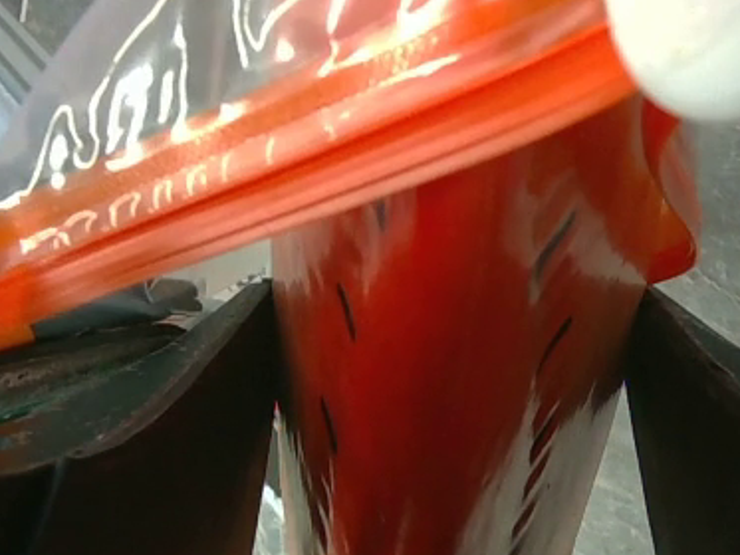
When shrinking the frame from the left edge only, which survives the crop longest, the red watermelon wedge at pixel 447,524 or the red-orange zipper at pixel 288,175?
A) the red watermelon wedge
B) the red-orange zipper
=> A) the red watermelon wedge
If an outpainting tool extended the scene outward past the red-orange zipper at pixel 288,175, away from the red watermelon wedge at pixel 447,524, which border would grow, left or right?
A) right
B) left
=> B) left
Compared with the red-orange zipper at pixel 288,175, does the red watermelon wedge at pixel 447,524 have more room between it and the photo's top edge?
A) yes
B) no
=> A) yes
